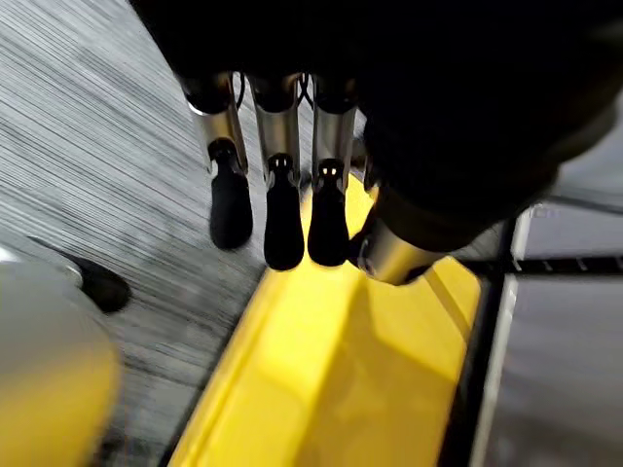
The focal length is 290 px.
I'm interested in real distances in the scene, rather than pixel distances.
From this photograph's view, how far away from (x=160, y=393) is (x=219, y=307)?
0.542 feet

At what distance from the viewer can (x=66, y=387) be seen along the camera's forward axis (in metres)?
0.18

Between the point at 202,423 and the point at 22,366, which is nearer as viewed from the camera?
the point at 22,366

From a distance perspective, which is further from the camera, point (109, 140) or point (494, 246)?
point (494, 246)

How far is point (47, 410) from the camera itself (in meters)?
0.17

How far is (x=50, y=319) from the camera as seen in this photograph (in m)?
0.20

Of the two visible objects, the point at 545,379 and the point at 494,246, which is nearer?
the point at 545,379

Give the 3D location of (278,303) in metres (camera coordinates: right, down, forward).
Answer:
(-0.060, 0.090, 0.422)

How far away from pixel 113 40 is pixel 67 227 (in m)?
0.34

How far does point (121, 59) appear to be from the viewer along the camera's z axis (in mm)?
520

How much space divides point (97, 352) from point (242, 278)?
37.5cm

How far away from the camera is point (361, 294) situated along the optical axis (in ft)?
1.59

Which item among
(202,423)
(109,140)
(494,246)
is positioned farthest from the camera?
(494,246)

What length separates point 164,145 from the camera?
543 mm

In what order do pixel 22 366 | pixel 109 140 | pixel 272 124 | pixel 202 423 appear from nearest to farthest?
pixel 272 124 → pixel 22 366 → pixel 202 423 → pixel 109 140

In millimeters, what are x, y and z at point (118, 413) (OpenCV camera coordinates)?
(-318, 273, 456)

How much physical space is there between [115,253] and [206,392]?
272 millimetres

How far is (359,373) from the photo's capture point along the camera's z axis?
459 millimetres

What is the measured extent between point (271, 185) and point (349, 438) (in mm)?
437

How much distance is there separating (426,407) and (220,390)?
1.194 ft

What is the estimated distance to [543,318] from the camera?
26.43 inches

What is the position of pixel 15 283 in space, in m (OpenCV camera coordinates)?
(-0.209, 0.029, 0.197)

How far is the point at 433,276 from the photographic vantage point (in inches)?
22.90
